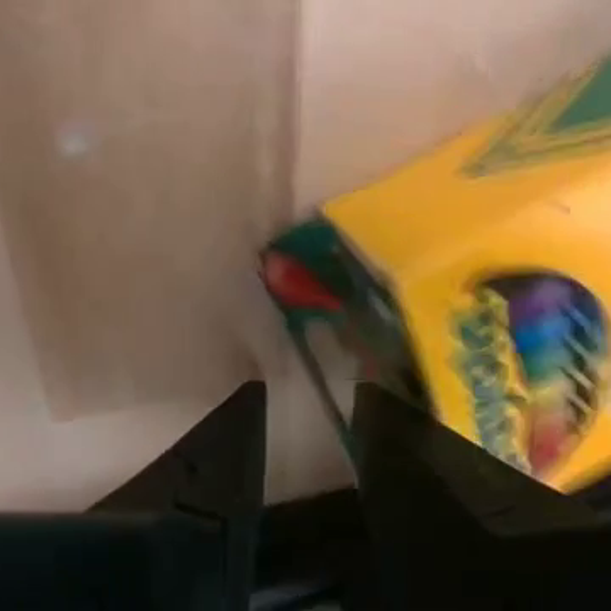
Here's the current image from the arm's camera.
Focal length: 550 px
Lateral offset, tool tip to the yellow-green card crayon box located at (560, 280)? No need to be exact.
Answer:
right 3 centimetres
